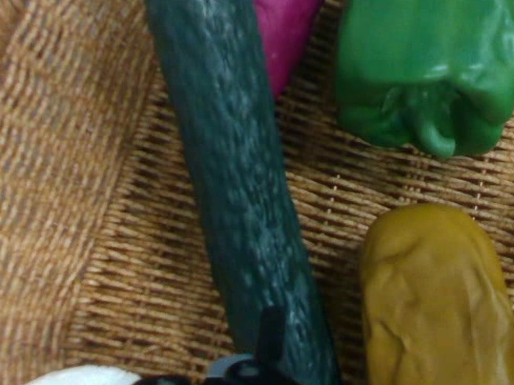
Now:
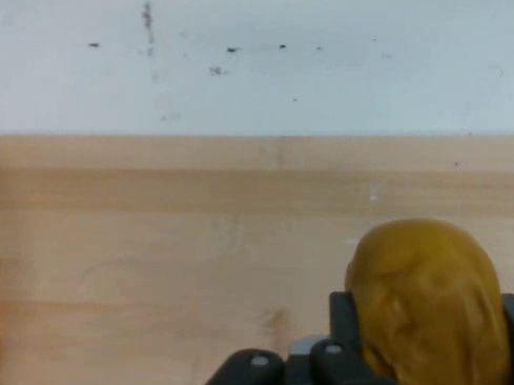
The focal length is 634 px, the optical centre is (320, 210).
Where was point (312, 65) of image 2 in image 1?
out of view
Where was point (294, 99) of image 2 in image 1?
out of view
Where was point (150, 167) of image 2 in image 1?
out of view
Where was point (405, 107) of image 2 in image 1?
out of view
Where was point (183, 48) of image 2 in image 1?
out of view
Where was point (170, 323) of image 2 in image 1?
out of view
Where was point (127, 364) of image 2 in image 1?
out of view
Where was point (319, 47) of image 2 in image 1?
out of view
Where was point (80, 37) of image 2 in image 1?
out of view
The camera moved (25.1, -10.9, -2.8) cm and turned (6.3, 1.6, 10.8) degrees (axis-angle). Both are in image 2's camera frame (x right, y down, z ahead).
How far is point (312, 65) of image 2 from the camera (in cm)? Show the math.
Match in image 1: out of view, so can't triangulate
Depth by eye: about 34.8 cm
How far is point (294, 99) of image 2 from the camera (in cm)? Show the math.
Match in image 1: out of view, so can't triangulate
Depth by eye: about 34.3 cm
